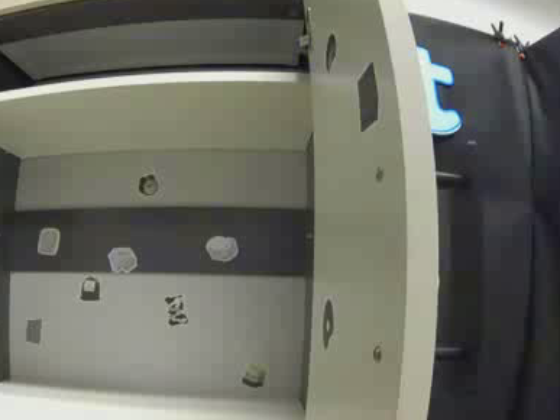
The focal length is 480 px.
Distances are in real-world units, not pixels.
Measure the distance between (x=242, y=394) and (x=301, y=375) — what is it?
9.9 centimetres

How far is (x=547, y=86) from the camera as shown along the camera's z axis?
103.7 cm

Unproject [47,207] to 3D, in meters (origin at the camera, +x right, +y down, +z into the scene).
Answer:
(-0.389, -0.020, 0.715)

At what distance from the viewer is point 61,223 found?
0.710 m

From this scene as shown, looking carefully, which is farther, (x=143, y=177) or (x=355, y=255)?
(x=143, y=177)

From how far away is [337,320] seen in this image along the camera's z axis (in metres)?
0.305

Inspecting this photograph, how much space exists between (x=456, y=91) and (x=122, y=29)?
0.827 metres

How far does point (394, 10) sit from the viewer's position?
215 mm

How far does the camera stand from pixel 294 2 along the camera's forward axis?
55.3cm

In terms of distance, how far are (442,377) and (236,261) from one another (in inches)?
23.11

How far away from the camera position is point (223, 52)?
0.732m

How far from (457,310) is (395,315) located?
0.878 meters

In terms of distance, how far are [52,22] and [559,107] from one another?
43.11 inches

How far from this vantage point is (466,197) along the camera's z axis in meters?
1.034

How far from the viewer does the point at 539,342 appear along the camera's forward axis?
0.936 meters

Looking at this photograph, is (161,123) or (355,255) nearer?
(355,255)

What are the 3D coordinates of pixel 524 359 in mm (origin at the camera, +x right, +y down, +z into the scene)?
(615, 364, 963)

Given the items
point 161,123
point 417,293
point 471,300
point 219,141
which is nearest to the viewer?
point 417,293

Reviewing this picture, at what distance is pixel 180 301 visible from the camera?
689mm

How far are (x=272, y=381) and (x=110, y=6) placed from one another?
66.4cm

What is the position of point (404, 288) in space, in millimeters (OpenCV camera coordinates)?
(52, 34, 183)

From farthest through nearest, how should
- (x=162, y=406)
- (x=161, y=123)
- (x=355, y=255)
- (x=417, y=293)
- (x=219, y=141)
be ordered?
(x=219, y=141) > (x=161, y=123) > (x=162, y=406) > (x=355, y=255) > (x=417, y=293)

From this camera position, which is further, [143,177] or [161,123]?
[143,177]
